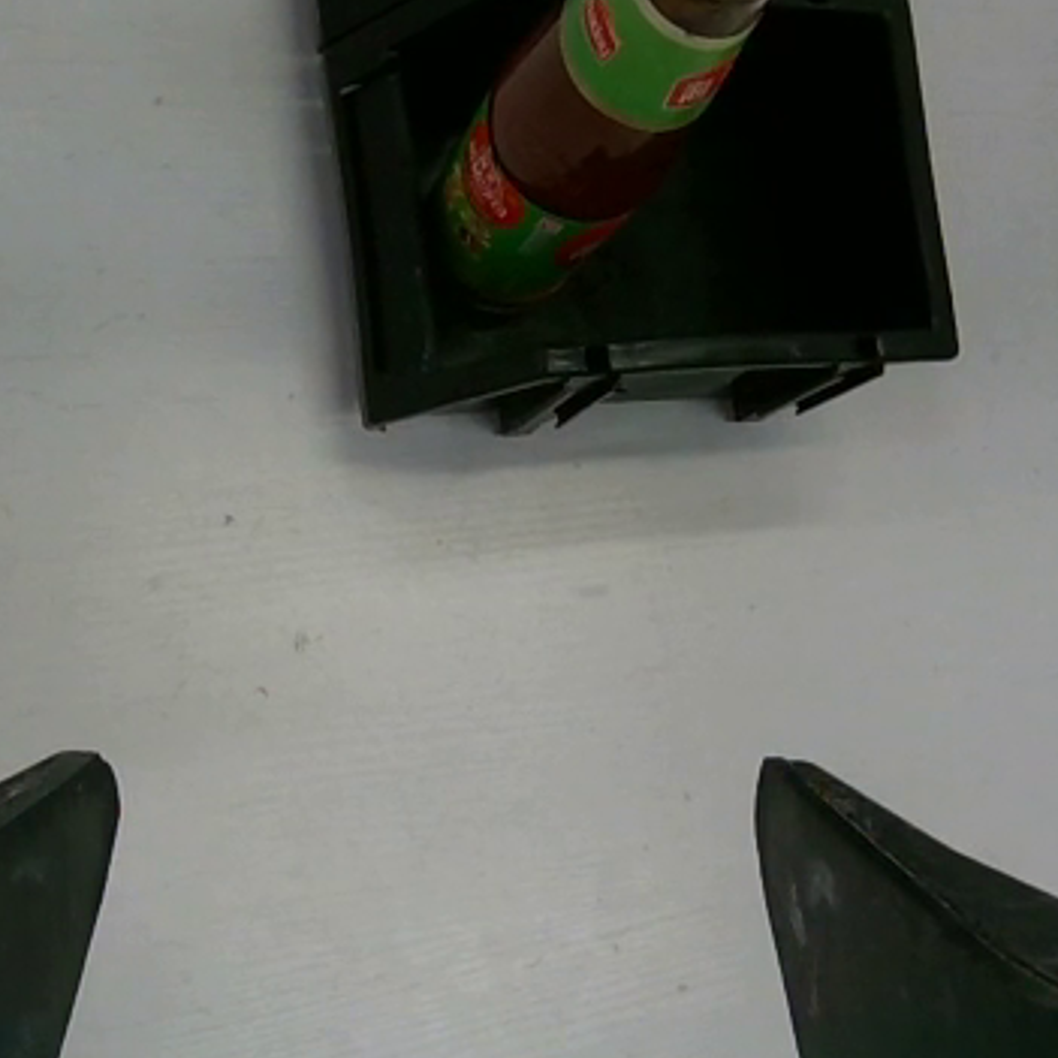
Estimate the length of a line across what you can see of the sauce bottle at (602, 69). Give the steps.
True size ≈ 4.2 cm
Edge pixels: (544, 29), (685, 127)
Size in pixels = √((685 - 544)² + (127 - 29)²) = 172 px
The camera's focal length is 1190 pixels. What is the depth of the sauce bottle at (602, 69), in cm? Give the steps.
Distance = focal length · true size / size in pixels = 1190 · 4.2 / 172 = 29.1 cm
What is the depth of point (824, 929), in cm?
12.2
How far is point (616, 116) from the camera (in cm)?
28.2
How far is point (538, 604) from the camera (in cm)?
40.4
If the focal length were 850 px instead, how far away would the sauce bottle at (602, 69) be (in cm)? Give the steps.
Distance = focal length · true size / size in pixels = 850 · 4.2 / 172 = 20.8 cm
